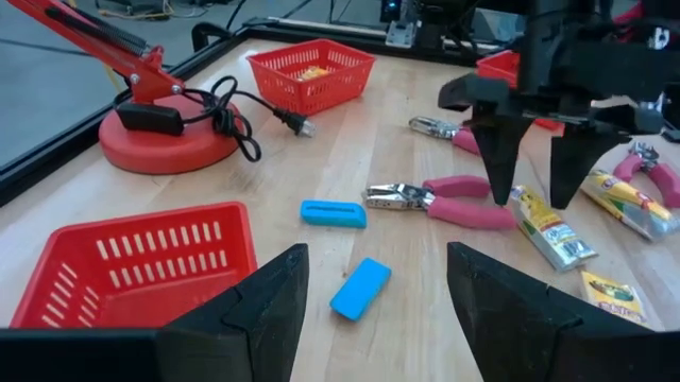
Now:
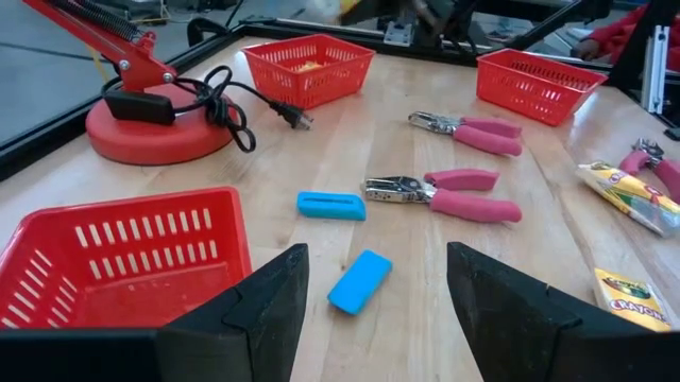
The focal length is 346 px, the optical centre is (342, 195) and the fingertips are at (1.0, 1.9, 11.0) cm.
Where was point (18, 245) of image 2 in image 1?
[48, 260]
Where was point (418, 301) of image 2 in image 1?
[415, 307]
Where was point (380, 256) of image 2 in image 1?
[380, 263]
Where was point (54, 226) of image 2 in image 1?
[78, 241]
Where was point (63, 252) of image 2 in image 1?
[86, 264]
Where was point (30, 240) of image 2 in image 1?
[57, 254]
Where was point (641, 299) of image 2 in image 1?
[623, 302]
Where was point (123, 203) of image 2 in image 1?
[140, 218]
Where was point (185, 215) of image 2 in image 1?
[197, 228]
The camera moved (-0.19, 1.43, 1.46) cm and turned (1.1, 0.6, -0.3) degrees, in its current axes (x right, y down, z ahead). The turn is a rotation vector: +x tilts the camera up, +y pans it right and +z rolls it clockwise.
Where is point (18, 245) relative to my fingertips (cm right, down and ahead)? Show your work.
Same point in image 1: (48, 260)
Lens distortion: small
With the camera's turn undone = (48, 260) rotated by (-1.1, -0.6, 0.3) degrees = (40, 266)
Shift in x = 40 - 18 = 22 px
Pixels from centre = 40 - 342 = -302 px
Depth = (focal length × move right - pixels from centre × move ahead) / shift = (346 × (-0.19) - (-302) × 1.46) / 22 = (-65.74 - (-440.92)) / 22 = 375.18 / 22 = 17.1 cm
Right of the camera ≈ -16.3 cm
Down from the camera ≈ 2.5 cm
From the fingertips = (right, down, depth) - fingertips = (-16.3, 2.5, 17.1) - (1.0, 1.9, 11.0) = (-17.3, 0.6, 6.1) cm
Would the fingertips close on that exact spot? no
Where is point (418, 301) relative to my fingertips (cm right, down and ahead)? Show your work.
Same point in image 1: (415, 307)
Lens distortion: small
With the camera's turn undone = (415, 307) rotated by (-1.1, -0.6, 0.3) degrees = (411, 315)
Shift in y = 315 - 301 = 14 px
Pixels from centre = 315 - 195 = 120 px
Depth = (focal length × move down - pixels from centre × move ahead) / shift = (346 × 1.43 - 120 × 1.46) / 14 = (494.78 - 175.2) / 14 = 319.58 / 14 = 22.8 cm
Right of the camera = (x - centre x) × depth / focal length = (418 - 342) × 22.8 / 346 = 5.0 cm
Down from the camera = (y - centre y) × depth / focal length = (301 - 195) × 22.8 / 346 = 7.0 cm
From the fingertips = (right, down, depth) - fingertips = (5.0, 7.0, 22.8) - (1.0, 1.9, 11.0) = (4.0, 5.1, 11.8) cm
Would the fingertips close on that exact spot? no
